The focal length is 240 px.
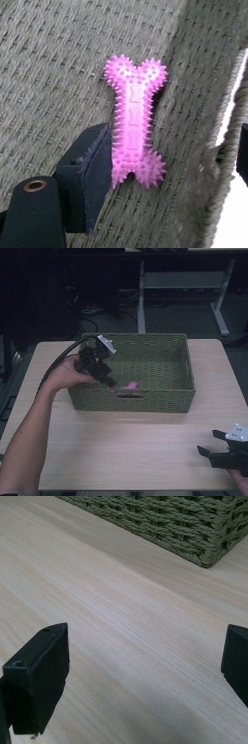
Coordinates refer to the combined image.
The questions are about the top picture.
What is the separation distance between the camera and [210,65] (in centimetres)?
23.9

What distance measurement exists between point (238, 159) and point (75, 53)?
0.20 m

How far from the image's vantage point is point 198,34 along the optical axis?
24.7 cm

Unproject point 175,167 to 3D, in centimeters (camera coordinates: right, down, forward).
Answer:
(5.0, 4.2, 22.3)

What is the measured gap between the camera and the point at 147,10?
25.4 cm

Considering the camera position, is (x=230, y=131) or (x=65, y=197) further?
(x=230, y=131)

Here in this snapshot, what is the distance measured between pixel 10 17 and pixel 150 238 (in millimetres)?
260

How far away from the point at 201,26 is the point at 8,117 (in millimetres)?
219

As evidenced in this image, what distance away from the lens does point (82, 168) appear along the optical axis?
0.07 m

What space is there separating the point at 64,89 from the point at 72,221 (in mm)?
182

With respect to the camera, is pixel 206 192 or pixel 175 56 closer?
pixel 206 192

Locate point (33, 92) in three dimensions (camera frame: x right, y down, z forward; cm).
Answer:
(-8.7, -3.0, 24.1)

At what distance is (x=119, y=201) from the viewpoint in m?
0.22

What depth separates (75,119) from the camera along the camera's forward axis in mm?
235

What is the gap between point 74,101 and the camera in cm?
24.0

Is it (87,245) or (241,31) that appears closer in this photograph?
(241,31)

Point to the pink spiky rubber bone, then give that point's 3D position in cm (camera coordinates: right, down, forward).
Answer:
(134,119), at (1.0, -0.4, 20.3)

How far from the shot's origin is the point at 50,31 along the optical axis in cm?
25.3
